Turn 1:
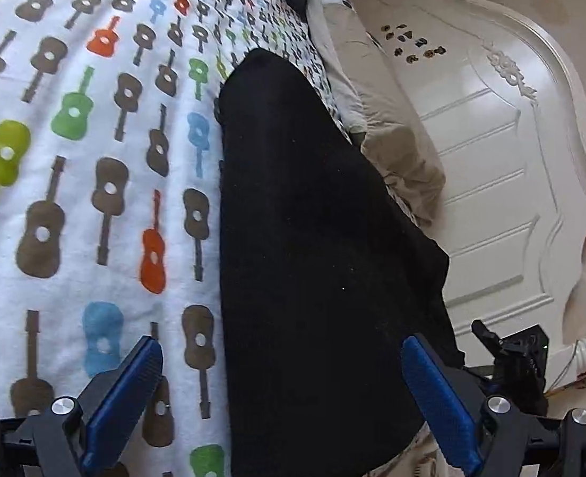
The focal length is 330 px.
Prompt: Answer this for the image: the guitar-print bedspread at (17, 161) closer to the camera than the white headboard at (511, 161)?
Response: yes

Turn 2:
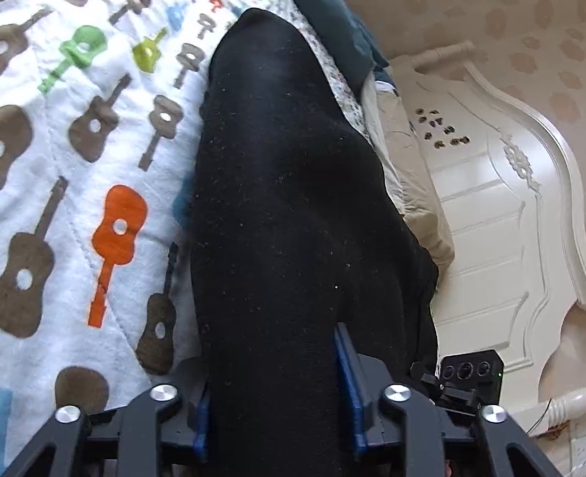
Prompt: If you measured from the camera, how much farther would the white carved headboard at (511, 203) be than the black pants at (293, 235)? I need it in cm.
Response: about 76.0 cm

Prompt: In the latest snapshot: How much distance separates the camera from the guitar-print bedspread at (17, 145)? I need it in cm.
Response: about 6.7 cm

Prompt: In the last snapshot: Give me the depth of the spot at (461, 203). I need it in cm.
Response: about 96.3 cm

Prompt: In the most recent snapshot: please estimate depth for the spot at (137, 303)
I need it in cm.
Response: about 9.6 cm

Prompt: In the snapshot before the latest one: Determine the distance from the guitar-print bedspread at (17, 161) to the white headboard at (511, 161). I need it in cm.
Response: about 89.4 cm

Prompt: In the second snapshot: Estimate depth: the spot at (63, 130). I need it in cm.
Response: about 8.3 cm

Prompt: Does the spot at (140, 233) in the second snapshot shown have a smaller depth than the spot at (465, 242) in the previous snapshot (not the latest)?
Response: yes

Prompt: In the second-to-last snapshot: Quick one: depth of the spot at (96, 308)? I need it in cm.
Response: about 10.0 cm

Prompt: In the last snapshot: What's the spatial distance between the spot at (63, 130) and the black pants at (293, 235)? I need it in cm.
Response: about 8.6 cm

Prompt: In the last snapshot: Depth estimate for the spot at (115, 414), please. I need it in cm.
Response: about 6.7 cm

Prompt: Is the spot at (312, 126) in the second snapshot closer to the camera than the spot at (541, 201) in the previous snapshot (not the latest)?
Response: yes

